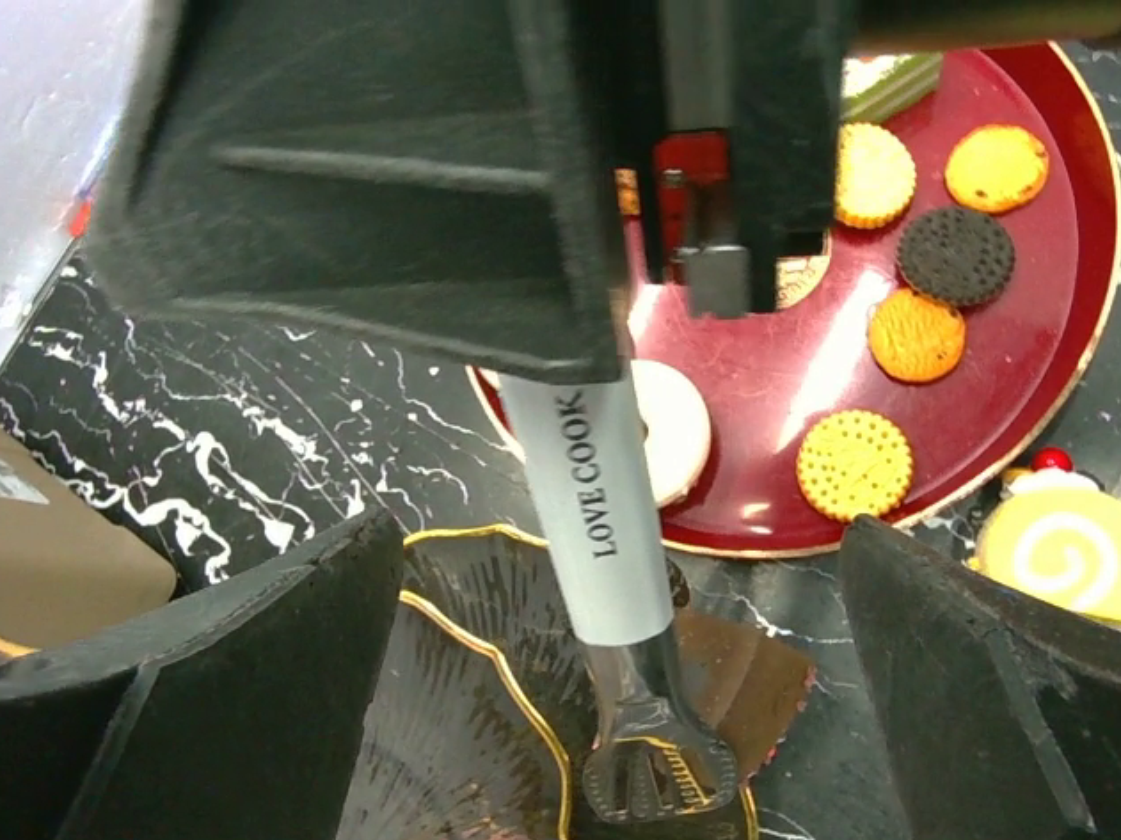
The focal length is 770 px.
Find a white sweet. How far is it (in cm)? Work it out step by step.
Pixel: (675, 428)
Opposite edges: (666, 365), (686, 493)
Apparent size = √((686 - 666)² + (493 - 365)²) = 130 px
Actual size ≈ 5.8 cm
Depth = focal length × actual size / apparent size = 770 × 5.8 / 130 = 34.4 cm
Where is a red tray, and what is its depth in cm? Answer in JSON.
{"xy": [1049, 340], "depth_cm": 32.9}
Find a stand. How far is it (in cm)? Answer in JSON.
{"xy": [462, 713], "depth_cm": 22.3}
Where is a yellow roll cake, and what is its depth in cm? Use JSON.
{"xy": [1068, 553], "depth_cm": 28.1}
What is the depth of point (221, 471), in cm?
43.2
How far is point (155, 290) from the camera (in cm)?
10.4
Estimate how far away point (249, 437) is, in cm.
43.2
